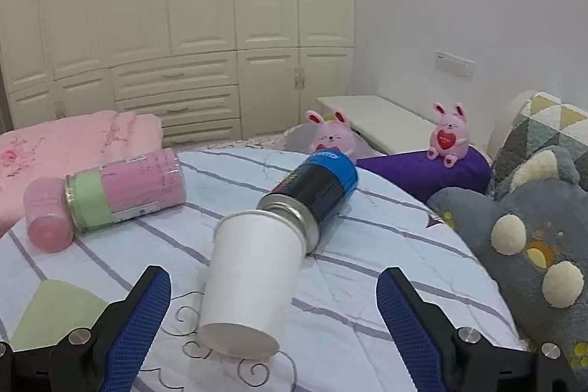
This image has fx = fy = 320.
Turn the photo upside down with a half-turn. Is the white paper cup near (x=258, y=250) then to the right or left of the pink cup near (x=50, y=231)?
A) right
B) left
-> B
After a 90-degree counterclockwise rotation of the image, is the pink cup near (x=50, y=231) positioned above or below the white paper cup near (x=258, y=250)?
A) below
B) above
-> A
